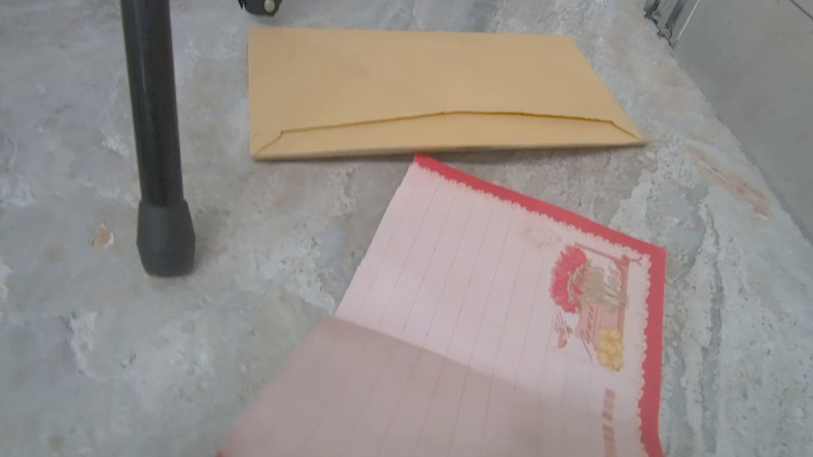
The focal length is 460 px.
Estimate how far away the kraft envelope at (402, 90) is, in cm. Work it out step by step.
Physical size ≈ 22.6 cm
Opposite edges: (249, 94), (607, 87)
Size in the image = √((607 - 249)² + (94 - 87)²) = 358 px
Distance = focal length × physical size / size in the image = 460 × 22.6 / 358 = 29.0 cm
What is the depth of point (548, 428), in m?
0.162
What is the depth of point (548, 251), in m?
0.211
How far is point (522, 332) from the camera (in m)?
0.184
